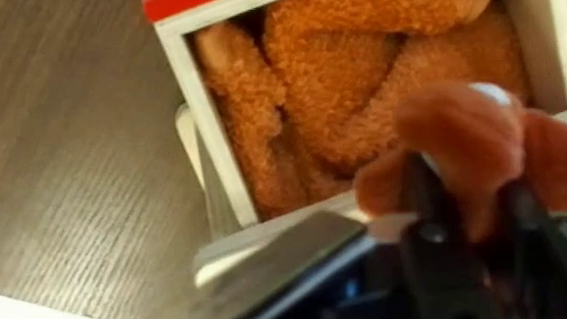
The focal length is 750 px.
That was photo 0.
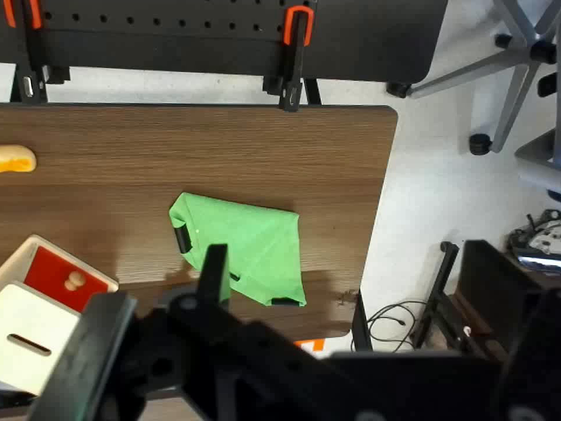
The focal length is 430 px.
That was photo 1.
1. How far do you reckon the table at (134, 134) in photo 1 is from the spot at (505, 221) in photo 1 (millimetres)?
~1681 millimeters
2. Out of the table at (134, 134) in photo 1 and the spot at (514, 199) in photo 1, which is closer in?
The closer one is the table at (134, 134) in photo 1.
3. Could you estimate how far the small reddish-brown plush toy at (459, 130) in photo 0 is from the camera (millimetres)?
About 144 millimeters.
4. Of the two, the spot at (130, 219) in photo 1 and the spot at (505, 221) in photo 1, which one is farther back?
Farther: the spot at (505, 221) in photo 1
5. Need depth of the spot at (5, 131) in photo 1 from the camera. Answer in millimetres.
About 516 millimeters.
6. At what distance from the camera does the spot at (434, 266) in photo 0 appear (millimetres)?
112 millimeters from the camera.
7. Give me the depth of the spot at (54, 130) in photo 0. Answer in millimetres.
The spot at (54, 130) in photo 0 sits about 307 millimeters away.
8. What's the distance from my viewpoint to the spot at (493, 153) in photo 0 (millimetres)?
It's 143 millimeters away.
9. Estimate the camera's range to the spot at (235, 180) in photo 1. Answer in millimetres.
Somewhere near 608 millimeters.
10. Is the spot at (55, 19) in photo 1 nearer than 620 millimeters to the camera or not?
Yes
